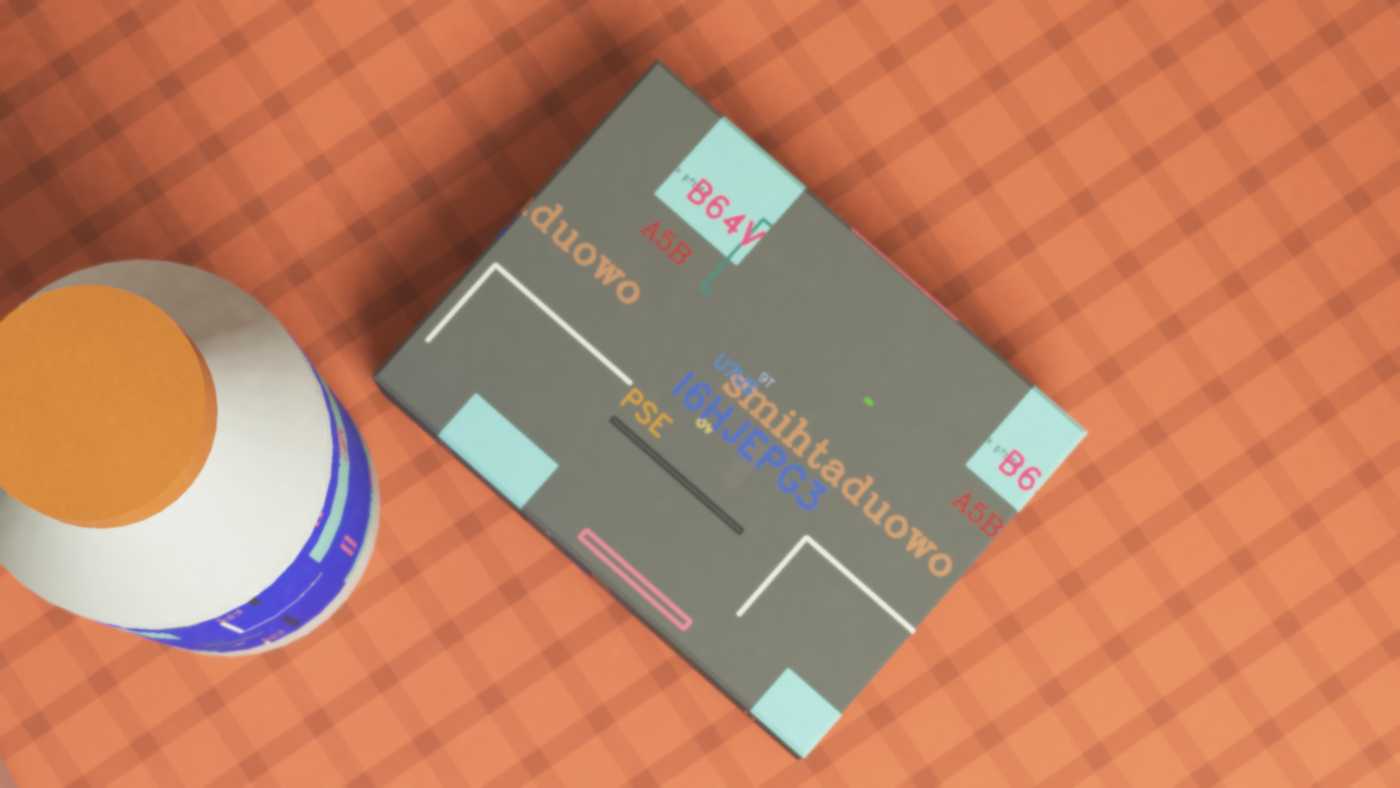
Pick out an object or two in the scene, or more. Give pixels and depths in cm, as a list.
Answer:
- bottle (177, 462): 44.1 cm

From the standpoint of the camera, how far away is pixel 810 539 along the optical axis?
1.855ft

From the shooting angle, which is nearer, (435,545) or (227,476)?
(227,476)

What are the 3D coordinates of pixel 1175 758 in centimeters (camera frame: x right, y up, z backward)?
(8.0, -6.1, -59.0)

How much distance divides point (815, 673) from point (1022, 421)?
53mm

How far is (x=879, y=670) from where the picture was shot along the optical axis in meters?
0.564

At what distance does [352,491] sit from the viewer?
0.538 m

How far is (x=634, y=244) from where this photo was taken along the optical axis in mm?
570

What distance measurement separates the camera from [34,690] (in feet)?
1.930

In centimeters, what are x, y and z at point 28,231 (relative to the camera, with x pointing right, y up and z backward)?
(-11.5, 2.8, -59.7)

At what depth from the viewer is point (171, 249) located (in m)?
0.597

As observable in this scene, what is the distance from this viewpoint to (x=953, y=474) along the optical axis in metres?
0.567

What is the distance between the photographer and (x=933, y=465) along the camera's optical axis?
567mm

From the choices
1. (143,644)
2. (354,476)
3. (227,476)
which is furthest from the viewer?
(143,644)

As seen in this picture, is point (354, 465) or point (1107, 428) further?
point (1107, 428)

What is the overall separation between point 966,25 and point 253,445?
0.607ft

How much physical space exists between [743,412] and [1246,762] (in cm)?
10.6

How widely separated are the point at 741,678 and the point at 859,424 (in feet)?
0.149
